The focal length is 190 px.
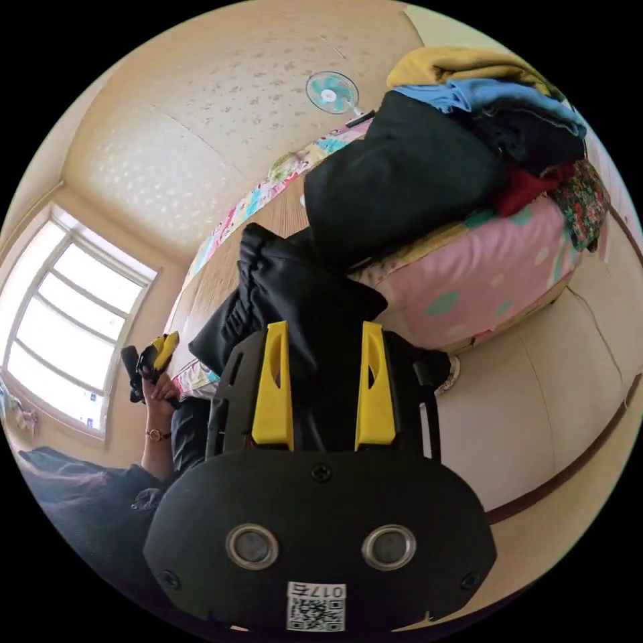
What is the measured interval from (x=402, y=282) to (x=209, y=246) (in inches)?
59.51

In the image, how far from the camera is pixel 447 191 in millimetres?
166

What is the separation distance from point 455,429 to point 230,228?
1.63 m

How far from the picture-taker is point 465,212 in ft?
0.55

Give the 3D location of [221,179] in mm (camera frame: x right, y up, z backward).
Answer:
(-851, 1276, -1158)

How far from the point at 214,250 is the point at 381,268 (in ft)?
3.88

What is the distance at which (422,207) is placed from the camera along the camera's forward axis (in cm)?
18.9

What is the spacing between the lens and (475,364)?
0.59 meters

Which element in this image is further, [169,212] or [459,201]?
[169,212]

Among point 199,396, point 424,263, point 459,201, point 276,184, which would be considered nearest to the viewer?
point 459,201

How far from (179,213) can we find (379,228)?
2064 millimetres

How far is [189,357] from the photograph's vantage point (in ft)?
1.79

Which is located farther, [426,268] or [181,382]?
[181,382]

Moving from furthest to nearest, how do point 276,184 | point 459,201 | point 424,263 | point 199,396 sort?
point 276,184, point 199,396, point 424,263, point 459,201

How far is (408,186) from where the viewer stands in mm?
196

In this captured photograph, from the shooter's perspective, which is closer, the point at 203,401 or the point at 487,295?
the point at 487,295

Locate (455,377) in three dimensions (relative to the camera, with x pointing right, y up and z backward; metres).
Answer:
(0.530, -0.191, -0.609)

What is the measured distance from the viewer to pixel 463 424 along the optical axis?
534mm

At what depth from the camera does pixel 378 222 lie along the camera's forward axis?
227mm

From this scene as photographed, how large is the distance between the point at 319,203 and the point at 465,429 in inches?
33.38

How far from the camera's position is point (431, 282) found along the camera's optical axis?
24.5 cm

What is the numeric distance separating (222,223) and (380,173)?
170.9cm

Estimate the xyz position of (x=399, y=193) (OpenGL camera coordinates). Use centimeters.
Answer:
(10.8, 18.6, -20.4)
